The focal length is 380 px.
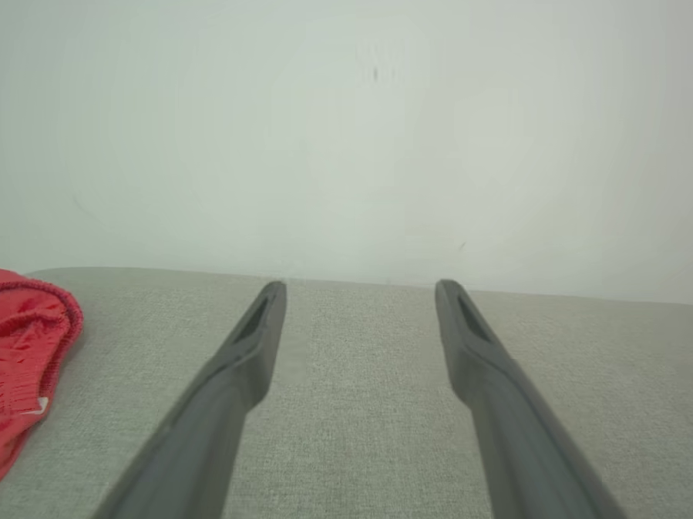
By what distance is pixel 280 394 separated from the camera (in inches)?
10.51

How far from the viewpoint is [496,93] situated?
0.527 meters

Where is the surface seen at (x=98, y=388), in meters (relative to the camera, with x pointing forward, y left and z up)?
(0.262, 0.178, -0.093)

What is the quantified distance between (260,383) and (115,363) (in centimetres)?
26.4

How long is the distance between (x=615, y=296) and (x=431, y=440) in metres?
0.608

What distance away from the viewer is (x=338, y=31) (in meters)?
0.492

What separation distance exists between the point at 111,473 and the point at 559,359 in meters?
0.363

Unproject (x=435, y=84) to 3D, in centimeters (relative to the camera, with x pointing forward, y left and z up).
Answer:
(52.0, -12.2, 24.0)

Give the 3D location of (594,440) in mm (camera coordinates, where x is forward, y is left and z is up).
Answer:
(252, -180, -131)

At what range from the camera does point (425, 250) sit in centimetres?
60.8

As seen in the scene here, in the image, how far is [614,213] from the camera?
1.973 ft

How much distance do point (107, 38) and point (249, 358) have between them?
576mm

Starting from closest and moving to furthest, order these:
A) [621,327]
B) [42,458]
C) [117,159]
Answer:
[42,458] < [621,327] < [117,159]

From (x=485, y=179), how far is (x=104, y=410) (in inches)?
21.43

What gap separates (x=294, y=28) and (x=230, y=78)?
105 millimetres

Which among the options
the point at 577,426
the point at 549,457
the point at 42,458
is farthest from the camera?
the point at 577,426

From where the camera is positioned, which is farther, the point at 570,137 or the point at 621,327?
the point at 570,137

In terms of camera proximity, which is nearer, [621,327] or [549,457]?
[549,457]

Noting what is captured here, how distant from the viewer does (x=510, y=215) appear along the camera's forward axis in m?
0.593

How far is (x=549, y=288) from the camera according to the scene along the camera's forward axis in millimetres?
648

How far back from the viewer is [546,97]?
0.532m

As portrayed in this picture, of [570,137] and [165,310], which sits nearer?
[165,310]

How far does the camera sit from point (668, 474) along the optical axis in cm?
23.1
